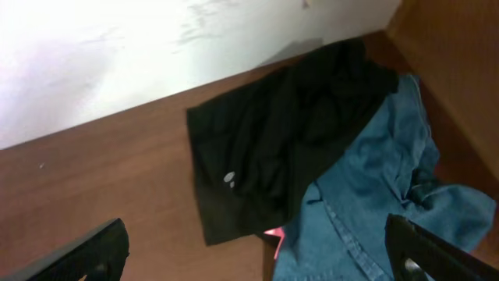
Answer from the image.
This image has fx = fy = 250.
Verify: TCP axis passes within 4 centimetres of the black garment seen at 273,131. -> no
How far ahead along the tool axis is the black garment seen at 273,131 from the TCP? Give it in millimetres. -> about 291 millimetres
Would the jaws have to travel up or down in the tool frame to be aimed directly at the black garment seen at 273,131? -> down
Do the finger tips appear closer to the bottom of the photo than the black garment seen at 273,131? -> yes
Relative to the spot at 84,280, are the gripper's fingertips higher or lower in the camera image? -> higher
